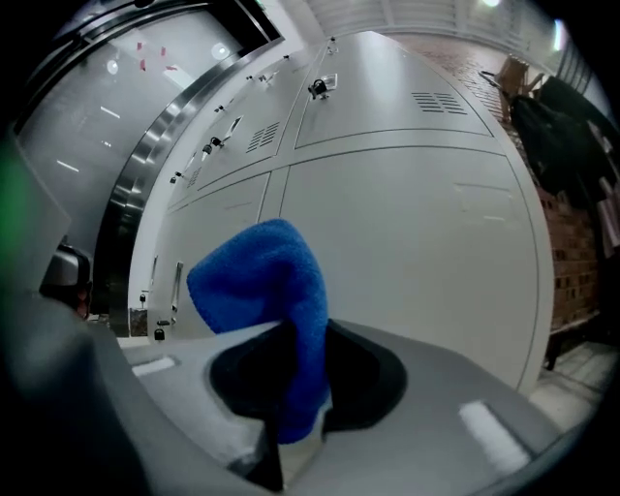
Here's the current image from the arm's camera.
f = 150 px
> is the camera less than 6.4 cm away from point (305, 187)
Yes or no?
no
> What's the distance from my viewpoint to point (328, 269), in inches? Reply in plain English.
The range from the camera to point (328, 269) is 4.9 in.
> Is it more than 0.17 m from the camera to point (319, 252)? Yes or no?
no
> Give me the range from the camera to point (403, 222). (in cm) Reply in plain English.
The estimated depth of point (403, 222) from the camera is 10.8 cm.
